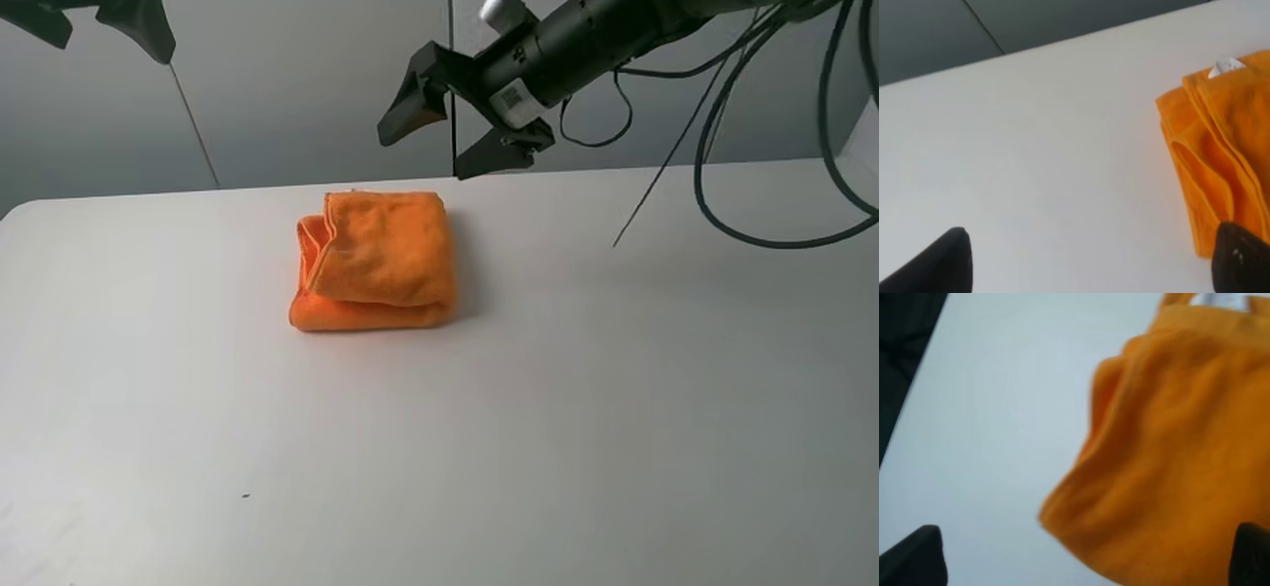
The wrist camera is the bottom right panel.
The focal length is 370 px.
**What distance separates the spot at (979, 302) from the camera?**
About 471 mm.

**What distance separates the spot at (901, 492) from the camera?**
About 571 mm.

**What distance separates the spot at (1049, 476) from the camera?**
About 367 mm.

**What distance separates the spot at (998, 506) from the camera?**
About 416 mm.

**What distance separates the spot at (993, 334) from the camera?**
About 446 mm.

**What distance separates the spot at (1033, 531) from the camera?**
About 376 mm.

